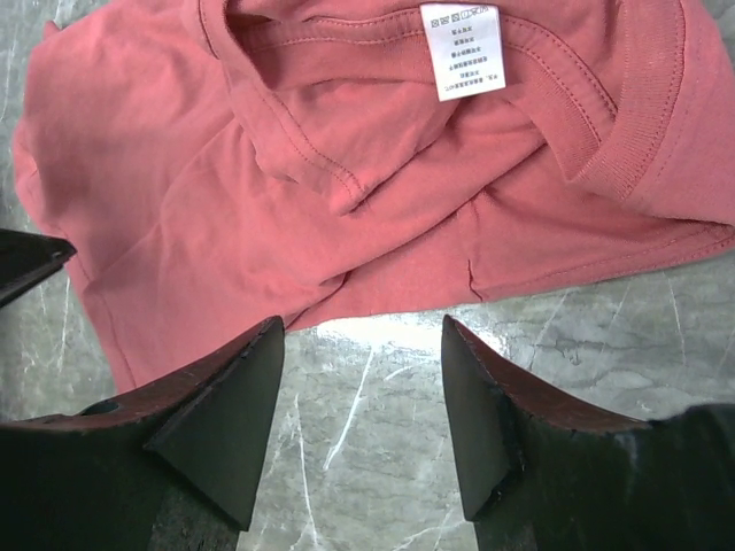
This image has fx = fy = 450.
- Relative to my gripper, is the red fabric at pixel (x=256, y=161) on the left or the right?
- Left, judging by the image.
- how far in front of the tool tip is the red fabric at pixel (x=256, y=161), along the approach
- 118 millimetres ahead.
